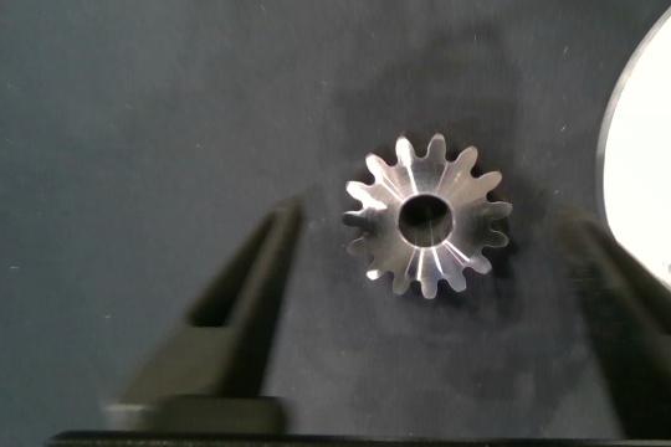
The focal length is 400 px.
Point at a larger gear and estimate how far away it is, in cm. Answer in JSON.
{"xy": [403, 240], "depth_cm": 11.7}
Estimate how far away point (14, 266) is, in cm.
16.2
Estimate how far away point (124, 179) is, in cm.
14.9
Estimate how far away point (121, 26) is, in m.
0.134
